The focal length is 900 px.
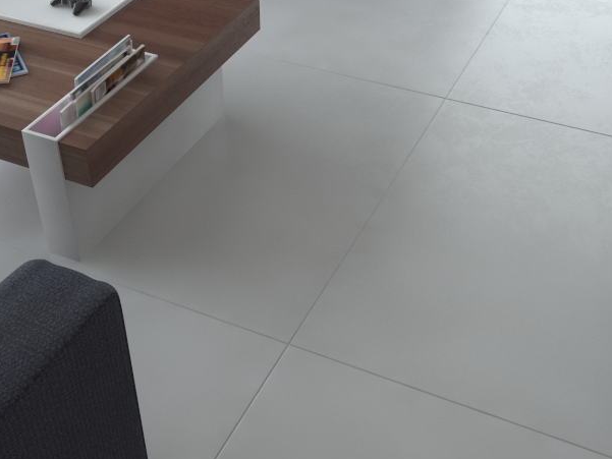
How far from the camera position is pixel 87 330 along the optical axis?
4.17 ft

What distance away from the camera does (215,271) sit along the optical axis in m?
2.08

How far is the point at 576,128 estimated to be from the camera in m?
2.54

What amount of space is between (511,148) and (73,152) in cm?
120

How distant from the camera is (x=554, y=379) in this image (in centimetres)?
184

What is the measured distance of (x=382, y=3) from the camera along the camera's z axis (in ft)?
10.3

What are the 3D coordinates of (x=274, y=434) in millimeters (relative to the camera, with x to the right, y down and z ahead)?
(-61, 391, 1728)

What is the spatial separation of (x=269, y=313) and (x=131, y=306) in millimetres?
306

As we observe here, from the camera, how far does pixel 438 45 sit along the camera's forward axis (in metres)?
2.91

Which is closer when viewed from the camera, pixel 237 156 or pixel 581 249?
pixel 581 249

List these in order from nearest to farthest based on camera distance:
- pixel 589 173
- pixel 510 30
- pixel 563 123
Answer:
pixel 589 173 → pixel 563 123 → pixel 510 30

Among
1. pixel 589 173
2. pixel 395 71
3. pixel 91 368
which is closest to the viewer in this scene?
pixel 91 368

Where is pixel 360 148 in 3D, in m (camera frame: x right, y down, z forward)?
(0.15, -0.22, 2.46)

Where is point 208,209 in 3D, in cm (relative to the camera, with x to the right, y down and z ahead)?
(-25, -5, 225)

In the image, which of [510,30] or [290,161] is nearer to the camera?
[290,161]

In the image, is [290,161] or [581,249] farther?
[290,161]

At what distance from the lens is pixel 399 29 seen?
2.99m

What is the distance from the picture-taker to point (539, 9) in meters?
3.10

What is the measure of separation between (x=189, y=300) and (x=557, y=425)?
0.81 m

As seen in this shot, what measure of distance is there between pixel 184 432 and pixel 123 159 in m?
0.73

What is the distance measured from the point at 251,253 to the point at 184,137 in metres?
0.46

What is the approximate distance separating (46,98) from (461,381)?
3.61 feet

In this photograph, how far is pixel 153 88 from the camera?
2049 millimetres
